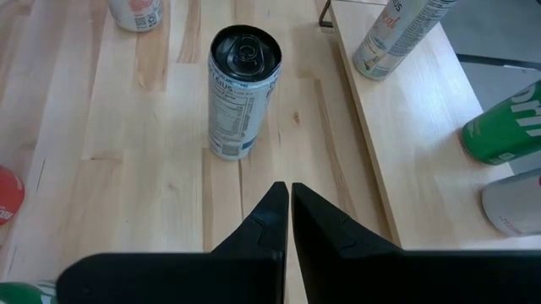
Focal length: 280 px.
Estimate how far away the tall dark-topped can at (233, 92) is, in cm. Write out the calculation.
Physical size ~ 5.3 cm
Edges: (209, 92), (271, 92)
Size in pixels = 271 - 209 = 62 px
Depth = focal length * physical size / size in pixels = 280 * 5.3 / 62 = 23.9 cm
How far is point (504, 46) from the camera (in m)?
1.903
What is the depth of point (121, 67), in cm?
35.6
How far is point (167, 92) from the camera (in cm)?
35.6
